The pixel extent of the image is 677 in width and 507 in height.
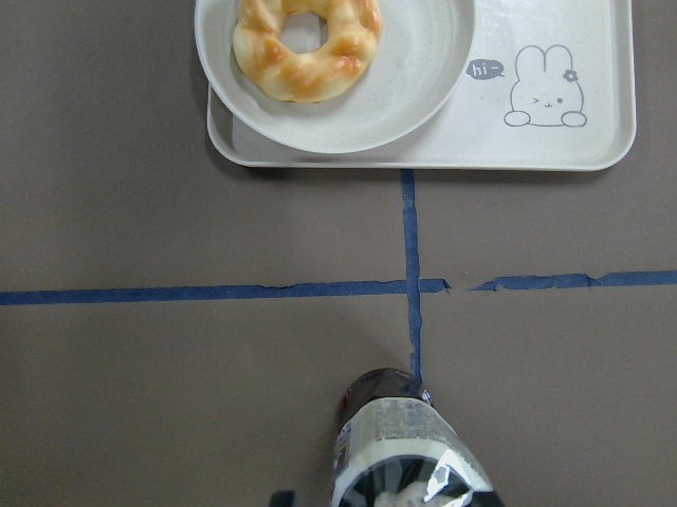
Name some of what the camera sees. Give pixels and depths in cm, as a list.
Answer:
- speech bubble [486,71]: 36.7 cm

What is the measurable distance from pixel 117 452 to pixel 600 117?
1.406 feet

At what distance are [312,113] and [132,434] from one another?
0.878 feet

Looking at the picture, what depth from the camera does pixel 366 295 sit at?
356mm

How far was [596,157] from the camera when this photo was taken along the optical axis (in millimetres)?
358

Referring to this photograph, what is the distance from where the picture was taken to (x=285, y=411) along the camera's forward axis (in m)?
0.351

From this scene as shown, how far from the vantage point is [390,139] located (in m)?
0.335

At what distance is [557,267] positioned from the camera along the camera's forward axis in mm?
354

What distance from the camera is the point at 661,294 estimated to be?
1.151ft

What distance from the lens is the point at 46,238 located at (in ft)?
1.204

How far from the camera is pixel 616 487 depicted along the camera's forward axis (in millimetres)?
341

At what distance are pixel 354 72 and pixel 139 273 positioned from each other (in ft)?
0.702

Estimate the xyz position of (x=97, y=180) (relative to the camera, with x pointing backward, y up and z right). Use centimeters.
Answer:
(-37.0, 5.4, -18.3)

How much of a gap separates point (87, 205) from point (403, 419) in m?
0.288

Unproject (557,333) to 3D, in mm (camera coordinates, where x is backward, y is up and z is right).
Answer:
(-351, -58, 156)
